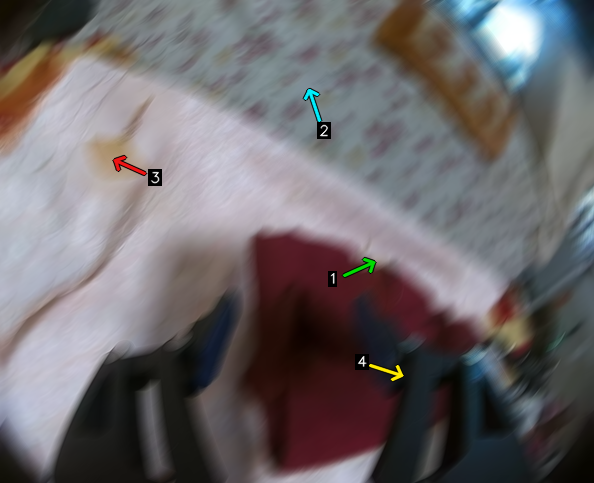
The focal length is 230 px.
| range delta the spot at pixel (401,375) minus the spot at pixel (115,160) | -100 millimetres |
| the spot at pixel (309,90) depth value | 298 millimetres |
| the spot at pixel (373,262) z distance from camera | 370 millimetres |
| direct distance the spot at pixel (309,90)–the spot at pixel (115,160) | 287 millimetres |
